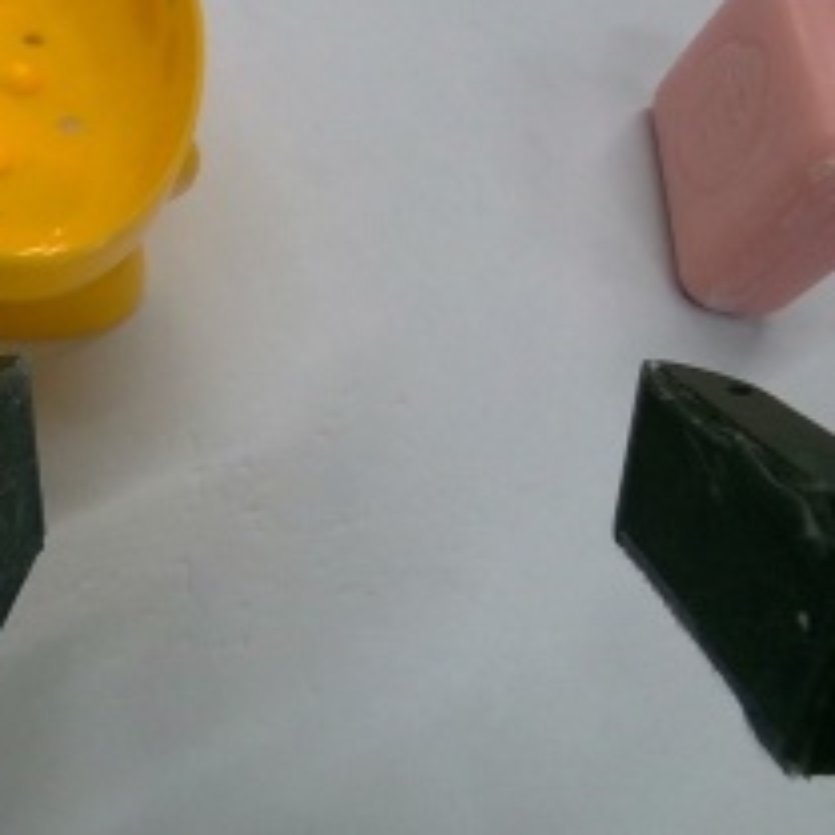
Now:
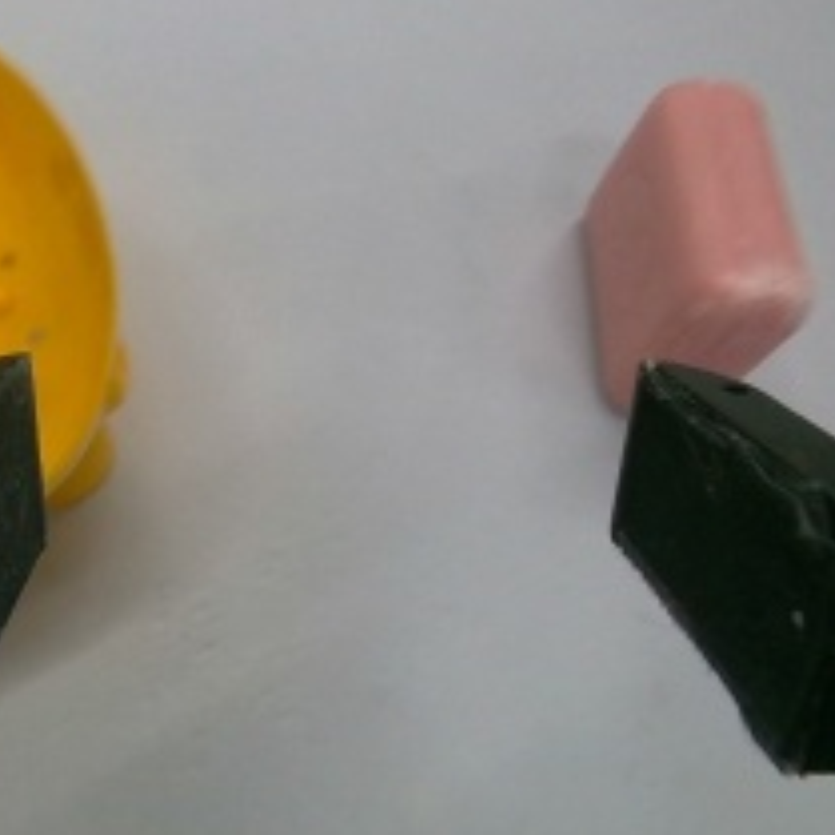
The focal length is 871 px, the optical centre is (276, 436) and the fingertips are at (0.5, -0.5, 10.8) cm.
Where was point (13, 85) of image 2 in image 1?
out of view
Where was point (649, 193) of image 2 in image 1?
[751, 58]
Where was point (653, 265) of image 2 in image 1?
[760, 128]
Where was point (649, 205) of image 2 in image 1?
[752, 70]
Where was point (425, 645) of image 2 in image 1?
[498, 525]
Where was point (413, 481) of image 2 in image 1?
[480, 350]
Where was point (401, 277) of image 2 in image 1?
[460, 141]
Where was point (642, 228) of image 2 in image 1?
[743, 93]
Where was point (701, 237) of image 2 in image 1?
[824, 93]
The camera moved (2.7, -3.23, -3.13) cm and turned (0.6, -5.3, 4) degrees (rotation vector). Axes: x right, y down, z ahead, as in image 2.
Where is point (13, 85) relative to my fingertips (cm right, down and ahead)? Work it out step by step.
In image 1: out of view, so can't triangulate
Estimated depth ≈ 19.3 cm
Right of the camera = (x - centre x) · depth / focal length = (13 - 276) · 19.3 / 871 = -5.8 cm
Down from the camera = (y - centre y) · depth / focal length = (85 - 436) · 19.3 / 871 = -7.8 cm
Offset = (right, down, depth) - fingertips = (-5.8, -7.8, 19.3) - (0.5, -0.5, 10.8) = (-6.3, -7.3, 8.5) cm
Between the fingers? no
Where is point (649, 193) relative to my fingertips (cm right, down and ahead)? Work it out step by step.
In image 1: (751, 58)
Lens distortion: small
Corrected for the turn = (751, 58) rotated by (-0.6, 5.3, -4) degrees = (829, 11)
Disparity in y = 11 - 193 = -182 px
Pixels from centre = 11 - 436 = -425 px
Depth = (focal length · move down - pixels from centre · move ahead) / disparity = (871 · (-3.23) - (-425) · (-3.13)) / (-182) = (-2813.33 - 1330.25) / (-182) = -4143.58 / (-182) = 22.8 cm
Right of the camera = (x - centre x) · depth / focal length = (649 - 276) · 22.8 / 871 = 9.8 cm
Down from the camera = (y - centre y) · depth / focal length = (193 - 436) · 22.8 / 871 = -6.4 cm
Offset = (right, down, depth) - fingertips = (9.8, -6.4, 22.8) - (0.5, -0.5, 10.8) = (9.3, -5.9, 12.0) cm
Between the fingers? no
